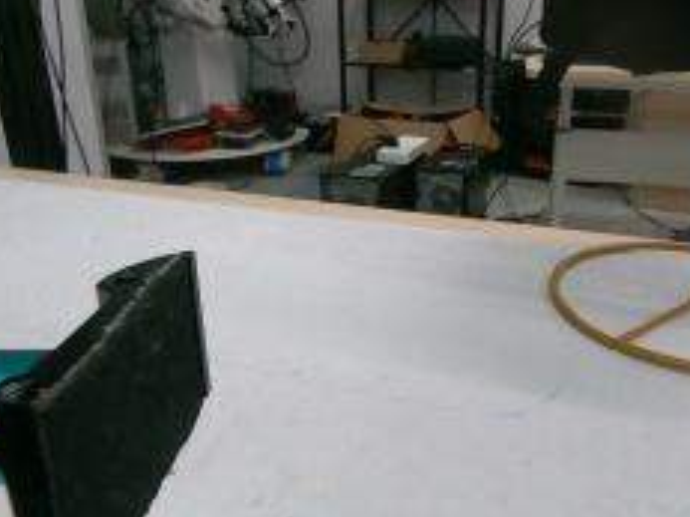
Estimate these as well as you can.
In this picture, how far from the camera is point column 503, row 186? A rough figure will do.

265 cm.

In this picture, how far from the camera is point column 425, row 25? A rough figure will do.

326 cm.

In this picture, how far from the camera is point column 416, row 306? A rough figure will do.

35 cm.

In this picture, how far from the camera is point column 216, row 82? A rough figure will do.

302 cm.

In this picture, how far from the camera is point column 177, row 94? A rough figure will do.

294 cm.

In this picture, how far from the camera is point column 353, row 201? A rough figure will do.

166 cm.

